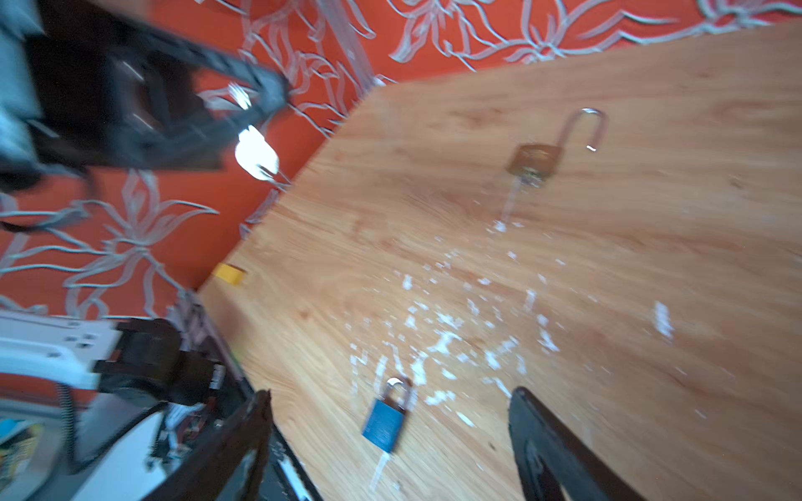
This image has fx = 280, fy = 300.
Between the brass padlock at [536, 159] and the dark blue steel-shackled padlock at [385, 420], which would max() with key set to pixel x return, the dark blue steel-shackled padlock at [385, 420] or the brass padlock at [536, 159]? Answer: the brass padlock
From the camera's viewpoint, would 'go right of the brass padlock at [536, 159]' be a good hint for finding the dark blue steel-shackled padlock at [385, 420]? Answer: no
